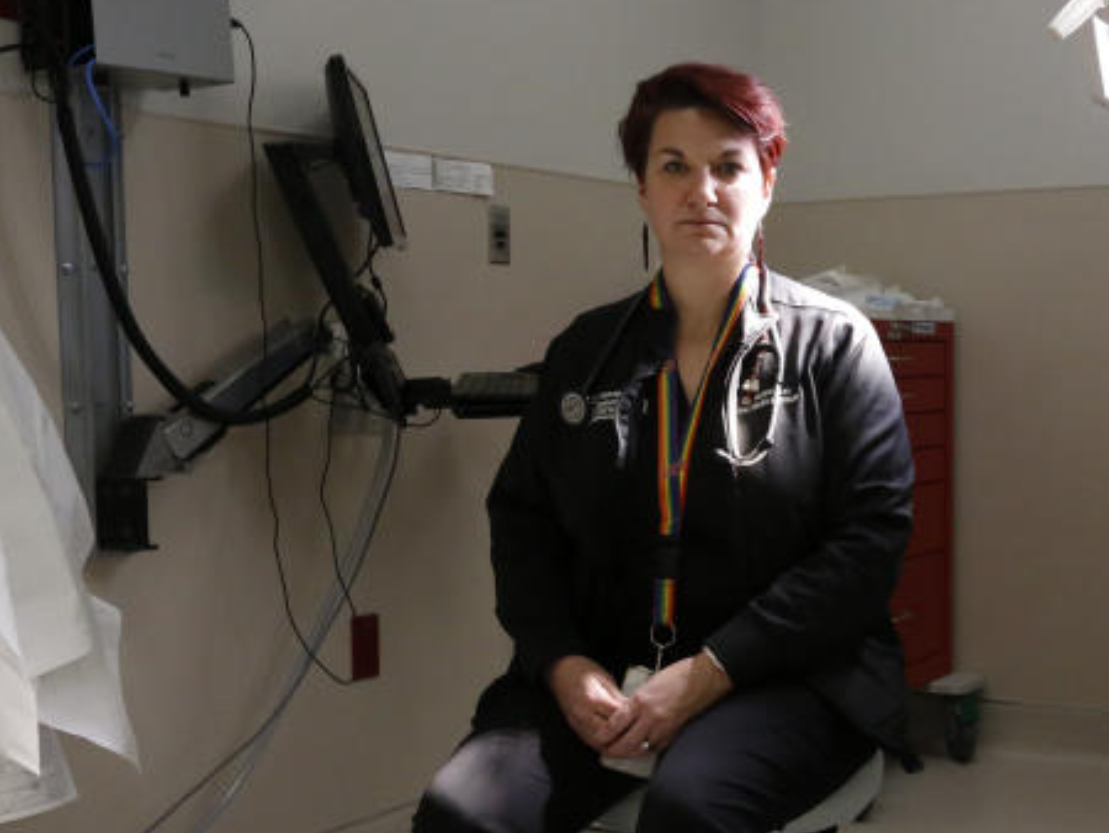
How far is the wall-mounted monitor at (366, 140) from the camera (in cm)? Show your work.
Edges: (330, 56), (389, 248)
True size ≈ 32.2 cm
Size in the image = sqrt((389 - 330)^2 + (248 - 56)^2) = 201 px
Focal length ≈ 1740 px
Depth = focal length * true size / size in the image = 1740 * 32.2 / 201 = 278.7 cm
